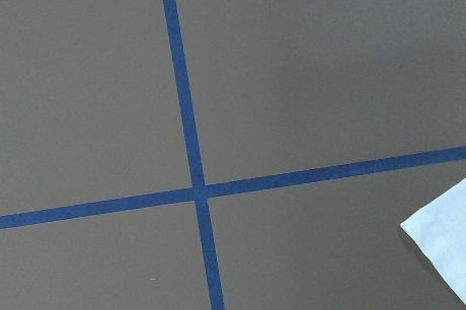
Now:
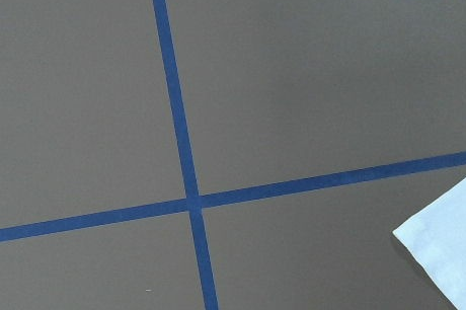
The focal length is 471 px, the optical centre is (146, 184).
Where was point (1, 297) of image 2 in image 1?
[4, 284]
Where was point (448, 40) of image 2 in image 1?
[458, 31]
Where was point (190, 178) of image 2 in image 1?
[197, 168]
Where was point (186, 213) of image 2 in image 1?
[192, 202]
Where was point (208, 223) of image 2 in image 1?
[213, 213]
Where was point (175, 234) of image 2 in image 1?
[181, 223]
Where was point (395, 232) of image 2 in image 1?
[403, 225]
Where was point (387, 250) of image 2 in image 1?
[394, 243]
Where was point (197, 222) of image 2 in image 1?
[202, 212]
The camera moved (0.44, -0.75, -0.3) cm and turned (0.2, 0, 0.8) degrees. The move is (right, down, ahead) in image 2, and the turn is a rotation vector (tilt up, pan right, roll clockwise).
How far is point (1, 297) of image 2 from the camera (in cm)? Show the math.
Same point in image 1: (4, 284)
Lens distortion: small
Without the rotation = (4, 284) rotated by (-0.2, 0, -0.8) degrees = (5, 288)
Shift in y = 288 - 297 = -9 px, too small to triangulate
Depth: about 36.5 cm
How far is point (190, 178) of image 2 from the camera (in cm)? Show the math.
Same point in image 1: (197, 168)
Lens distortion: small
Without the rotation = (197, 168) rotated by (-0.2, 0, -0.8) degrees = (197, 169)
Shift in y = 169 - 178 = -9 px, too small to triangulate
Depth: about 36.6 cm
